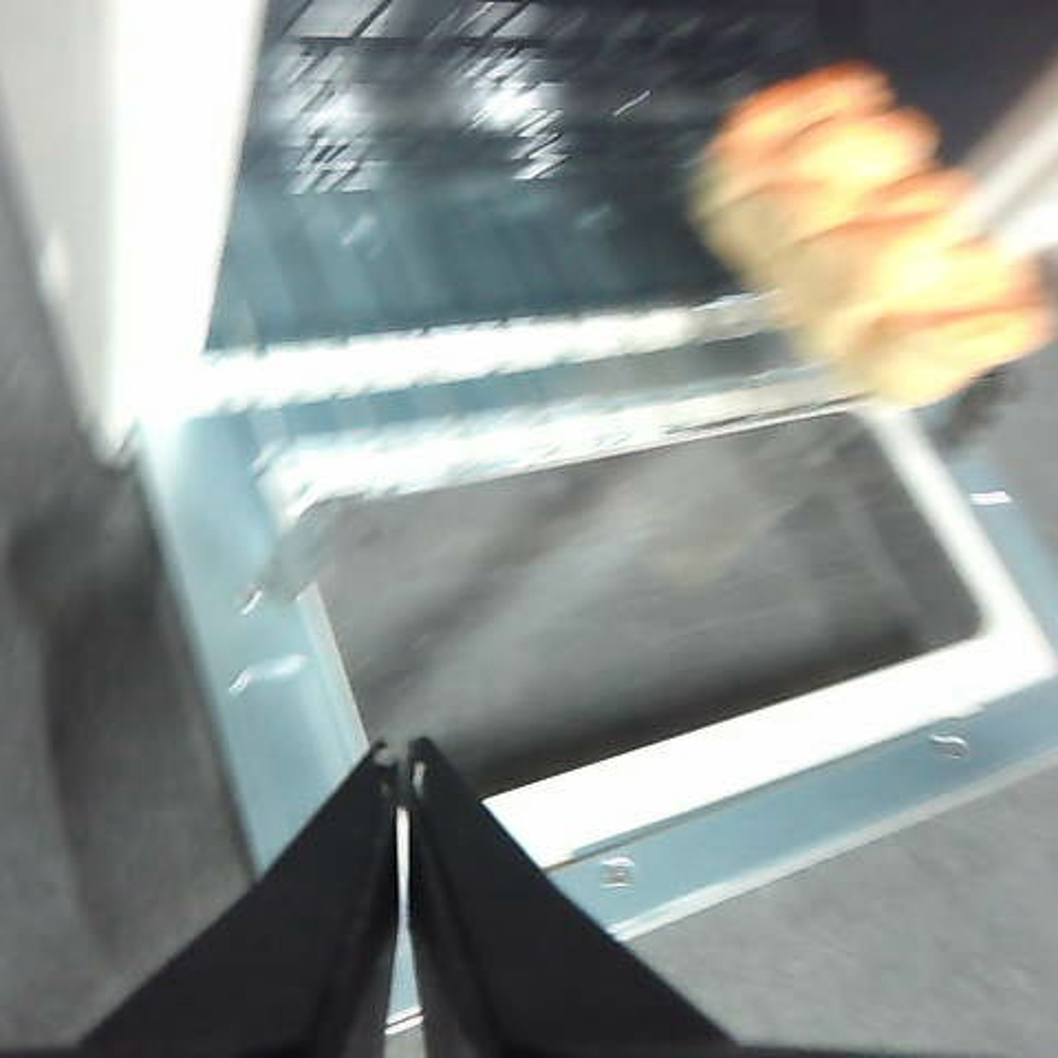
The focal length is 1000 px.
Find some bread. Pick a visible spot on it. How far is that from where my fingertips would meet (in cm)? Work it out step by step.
Where the fingertips would meet: at (403, 732), depth ≈ 13.3 cm
Bread: at (876, 230), depth ≈ 27.8 cm
Ahead = object depth − fingertip depth = 27.8 − 13.3 = 14.5 cm
Right of the fingertips ≈ 13.0 cm
Down from the fingertips ≈ -11.0 cm
Total distance = √(ahead² + right² + down²) = √(14.5² + 13.0² + (-11.0)²) = 22.4 cm
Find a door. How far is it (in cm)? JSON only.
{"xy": [783, 761], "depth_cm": 28.2}
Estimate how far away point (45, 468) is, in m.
0.303
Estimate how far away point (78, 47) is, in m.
0.196
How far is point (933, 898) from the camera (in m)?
0.325
